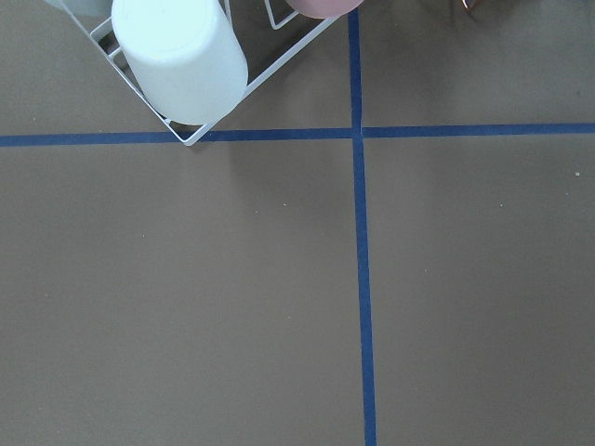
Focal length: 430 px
distance from camera to the point at column 531, row 149:
39.1 centimeters
estimated depth of the point at column 490, row 214:
38.6 centimeters
the point at column 164, row 342 distance to camera:
37.4 centimeters
real distance the point at column 531, row 149 to the point at column 490, row 214:
7.1 centimeters
distance camera to the point at column 406, row 395:
37.3 centimeters
the point at column 516, row 45 depth (from camera):
39.8 centimeters
camera range to the point at column 151, row 425:
36.8 centimeters
